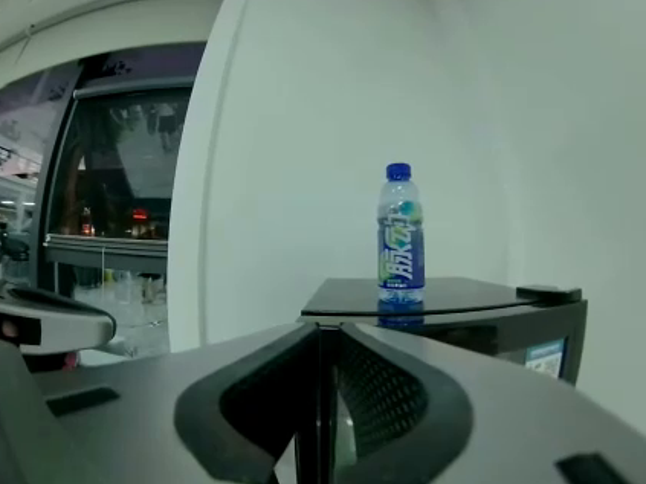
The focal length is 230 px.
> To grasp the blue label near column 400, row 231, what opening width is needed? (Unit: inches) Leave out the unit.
2.4
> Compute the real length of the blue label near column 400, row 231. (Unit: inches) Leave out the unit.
4.7
